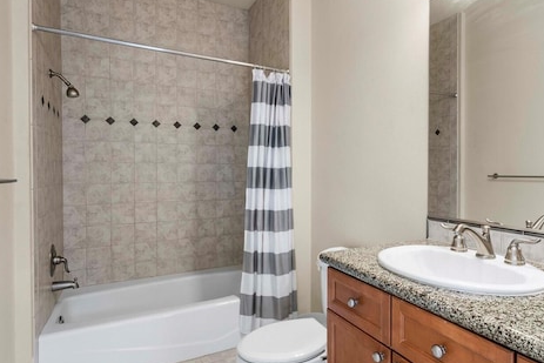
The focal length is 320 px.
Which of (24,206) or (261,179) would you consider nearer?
(24,206)

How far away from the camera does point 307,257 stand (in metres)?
2.43

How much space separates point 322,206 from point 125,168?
5.47ft

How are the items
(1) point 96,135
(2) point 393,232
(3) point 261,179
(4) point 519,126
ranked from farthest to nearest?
(1) point 96,135 > (3) point 261,179 > (2) point 393,232 > (4) point 519,126

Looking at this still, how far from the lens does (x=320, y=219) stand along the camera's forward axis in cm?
230

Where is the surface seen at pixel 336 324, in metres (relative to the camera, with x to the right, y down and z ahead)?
(0.23, 0.51, 1.13)

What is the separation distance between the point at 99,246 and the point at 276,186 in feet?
5.10

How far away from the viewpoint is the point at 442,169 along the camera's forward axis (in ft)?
4.40

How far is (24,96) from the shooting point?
1.75 meters

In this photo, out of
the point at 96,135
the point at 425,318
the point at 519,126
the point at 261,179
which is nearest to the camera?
the point at 425,318

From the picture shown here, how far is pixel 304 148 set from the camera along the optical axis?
7.88 ft

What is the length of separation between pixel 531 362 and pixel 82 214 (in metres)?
2.90

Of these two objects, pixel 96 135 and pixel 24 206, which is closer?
pixel 24 206

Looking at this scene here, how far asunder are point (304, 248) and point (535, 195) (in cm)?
161

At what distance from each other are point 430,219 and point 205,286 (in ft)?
6.94

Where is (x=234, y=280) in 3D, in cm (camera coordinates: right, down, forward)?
(-32, 89, 300)

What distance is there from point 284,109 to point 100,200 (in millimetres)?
1656

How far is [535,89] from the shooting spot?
1026 millimetres

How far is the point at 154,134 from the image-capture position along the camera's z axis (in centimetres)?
289

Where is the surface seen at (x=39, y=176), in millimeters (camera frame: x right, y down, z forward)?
(-1233, -26, 1899)

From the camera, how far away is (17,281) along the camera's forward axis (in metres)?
1.73

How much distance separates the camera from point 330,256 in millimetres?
1150

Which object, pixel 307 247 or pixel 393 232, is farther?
pixel 307 247
